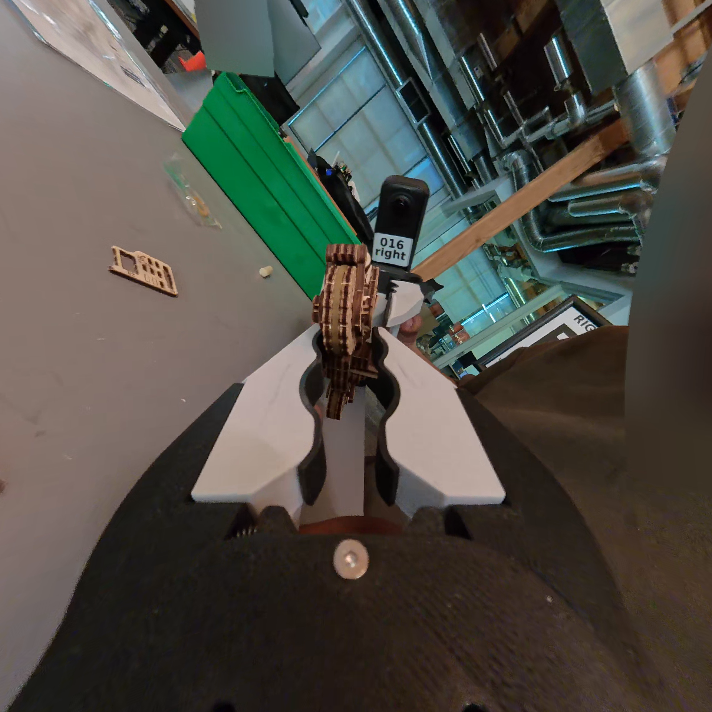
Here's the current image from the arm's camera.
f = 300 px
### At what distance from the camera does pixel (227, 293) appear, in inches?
10.1

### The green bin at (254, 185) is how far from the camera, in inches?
15.3

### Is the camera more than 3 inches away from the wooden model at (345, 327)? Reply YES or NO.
YES

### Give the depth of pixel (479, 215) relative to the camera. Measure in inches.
193.2

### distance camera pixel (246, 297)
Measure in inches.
11.0

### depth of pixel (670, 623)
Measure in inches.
5.3

